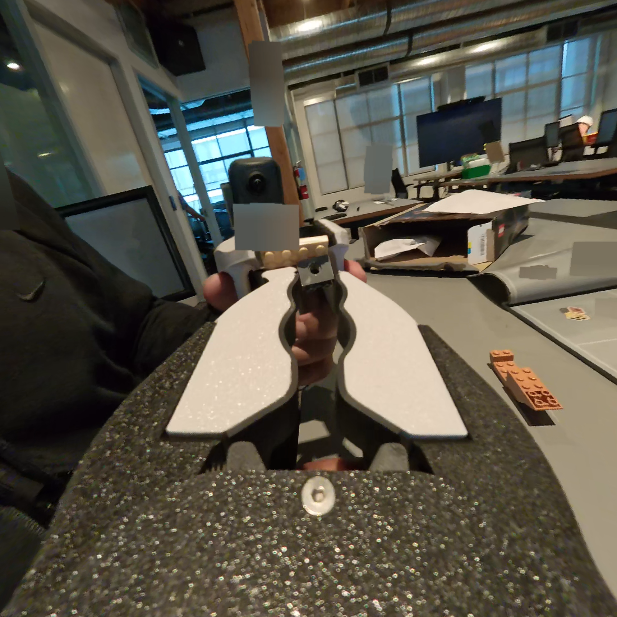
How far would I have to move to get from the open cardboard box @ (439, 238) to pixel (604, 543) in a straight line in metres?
~0.54 metres

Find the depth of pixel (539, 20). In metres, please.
~4.25 metres

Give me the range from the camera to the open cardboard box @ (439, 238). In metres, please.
~0.59 metres

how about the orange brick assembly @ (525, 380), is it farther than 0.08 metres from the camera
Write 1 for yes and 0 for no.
1

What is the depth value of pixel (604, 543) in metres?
~0.13 metres

